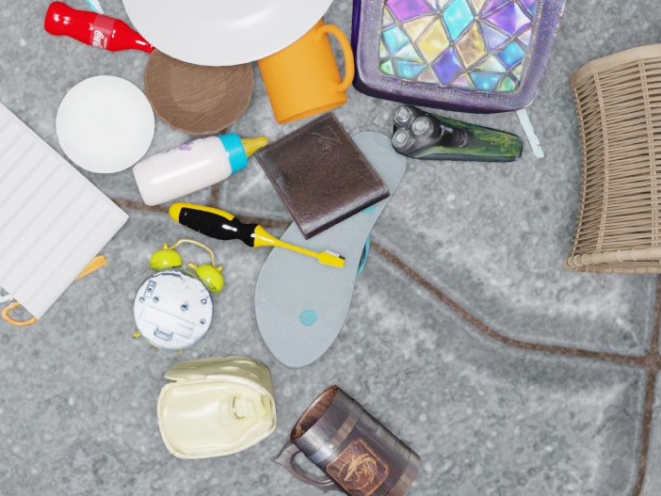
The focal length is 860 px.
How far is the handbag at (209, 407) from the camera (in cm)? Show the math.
Edge pixels: (156, 408), (276, 408)
Real span across the line of sight: about 11.9 cm
Span in pixels = 276 - 156 = 120 px
Depth = focal length * real span / span in pixels = 860 * 11.9 / 120 = 85.3 cm
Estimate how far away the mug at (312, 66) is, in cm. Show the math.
Edge pixels: (264, 84), (353, 55)
Real span across the line of sight: about 9.7 cm
Span in pixels = sqrt((353 - 264)^2 + (84 - 55)^2) = 94 px
Depth = focal length * real span / span in pixels = 860 * 9.7 / 94 = 88.7 cm
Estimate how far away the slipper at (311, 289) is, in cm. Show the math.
Edge pixels: (377, 132), (283, 364)
Real span across the line of sight: about 26.6 cm
Span in pixels = sqrt((377 - 283)^2 + (364 - 132)^2) = 250 px
Depth = focal length * real span / span in pixels = 860 * 26.6 / 250 = 91.5 cm
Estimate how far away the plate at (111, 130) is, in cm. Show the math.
Edge pixels: (55, 121), (155, 121)
Real span across the line of sight: about 10.7 cm
Span in pixels = 155 - 55 = 100 px
Depth = focal length * real span / span in pixels = 860 * 10.7 / 100 = 92.0 cm
